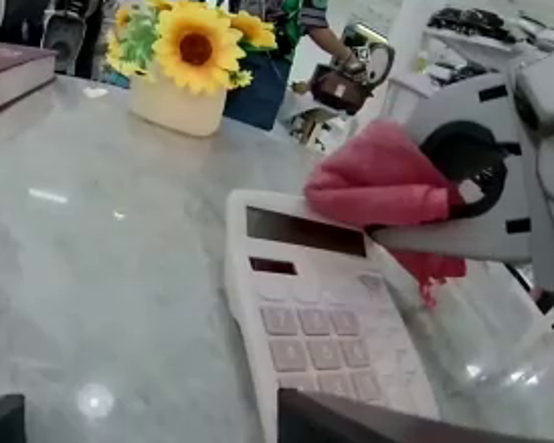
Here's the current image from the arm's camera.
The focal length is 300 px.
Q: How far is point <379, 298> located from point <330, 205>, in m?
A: 0.069 metres
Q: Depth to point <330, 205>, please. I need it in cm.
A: 18.9 centimetres
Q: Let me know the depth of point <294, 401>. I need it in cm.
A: 8.1 centimetres
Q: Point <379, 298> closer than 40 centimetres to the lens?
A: yes
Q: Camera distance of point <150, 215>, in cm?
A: 19.9 centimetres
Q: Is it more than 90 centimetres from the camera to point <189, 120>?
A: no
